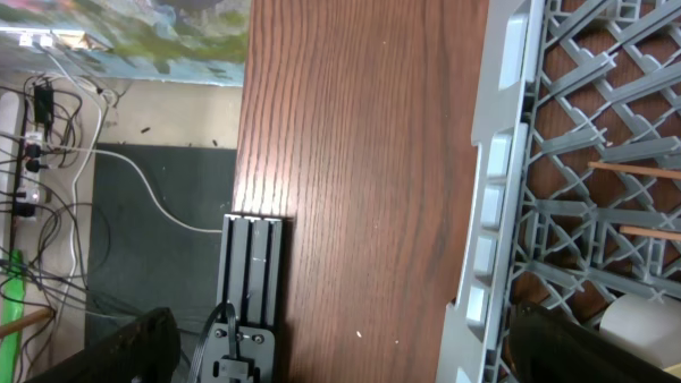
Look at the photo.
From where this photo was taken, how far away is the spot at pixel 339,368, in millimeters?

362 millimeters.

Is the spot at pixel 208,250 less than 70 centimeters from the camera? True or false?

False.

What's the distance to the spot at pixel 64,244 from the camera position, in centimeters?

133.0 centimeters.

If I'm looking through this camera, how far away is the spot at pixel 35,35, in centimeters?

99.5 centimeters.

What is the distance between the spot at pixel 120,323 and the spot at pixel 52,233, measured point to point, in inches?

16.7 inches.

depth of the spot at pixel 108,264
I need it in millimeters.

1305 millimeters.

